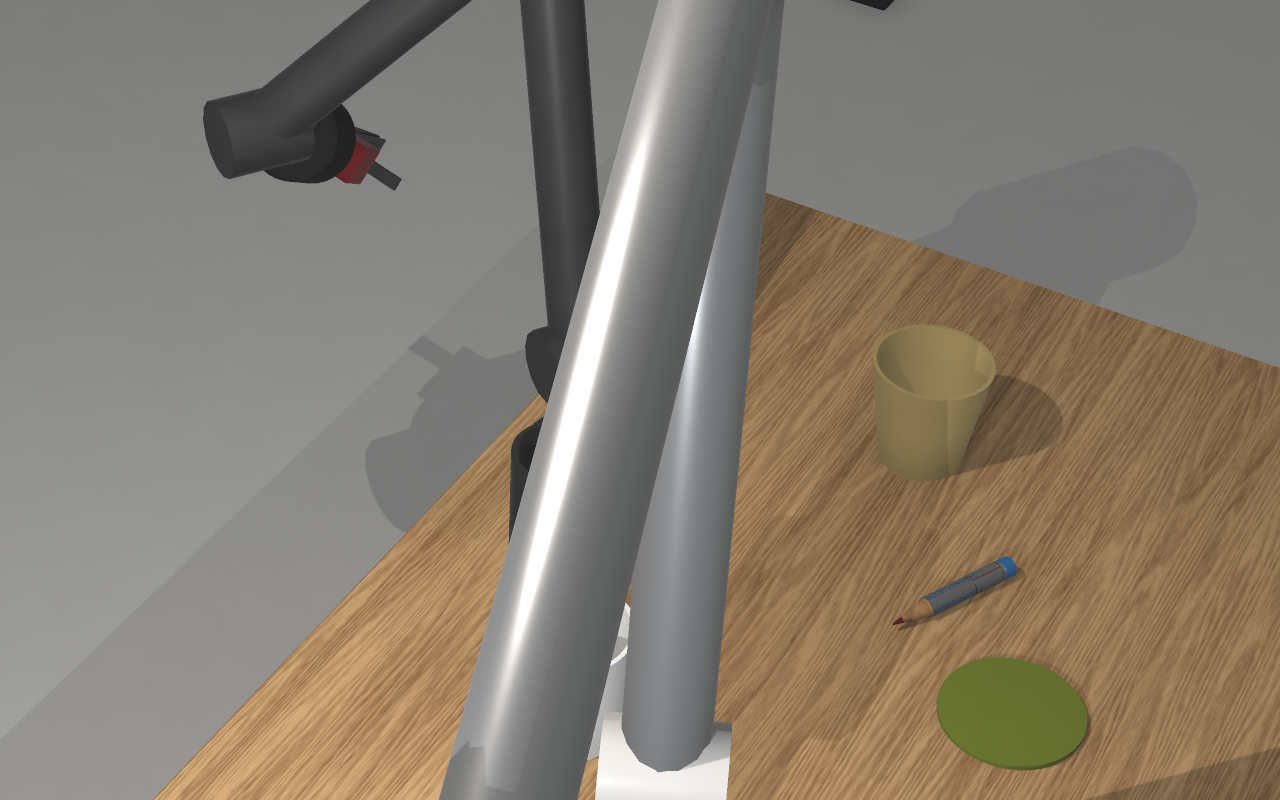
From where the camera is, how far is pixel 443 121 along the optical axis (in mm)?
3352

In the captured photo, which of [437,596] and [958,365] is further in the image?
[958,365]

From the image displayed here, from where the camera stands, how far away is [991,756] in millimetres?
1619

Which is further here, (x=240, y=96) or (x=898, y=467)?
(x=898, y=467)

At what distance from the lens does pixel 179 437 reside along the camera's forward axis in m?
2.81

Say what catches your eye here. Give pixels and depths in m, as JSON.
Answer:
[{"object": "marker", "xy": [961, 590], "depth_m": 1.727}]

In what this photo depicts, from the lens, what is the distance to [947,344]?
6.047 feet

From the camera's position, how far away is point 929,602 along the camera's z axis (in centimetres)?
171.5

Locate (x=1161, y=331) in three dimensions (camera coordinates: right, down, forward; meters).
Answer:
(0.416, -0.055, 1.996)

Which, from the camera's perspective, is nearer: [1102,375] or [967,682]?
[967,682]

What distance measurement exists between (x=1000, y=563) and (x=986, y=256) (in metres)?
1.47

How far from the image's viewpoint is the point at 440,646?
1.68 meters

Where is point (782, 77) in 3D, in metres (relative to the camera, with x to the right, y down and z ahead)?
(0.199, -0.449, 3.485)

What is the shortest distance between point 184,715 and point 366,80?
1.00m

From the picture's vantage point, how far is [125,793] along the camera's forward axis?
2400 millimetres

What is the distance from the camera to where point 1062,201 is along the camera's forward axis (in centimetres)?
328.0

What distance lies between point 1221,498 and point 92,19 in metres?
2.14

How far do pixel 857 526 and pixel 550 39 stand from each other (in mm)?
424
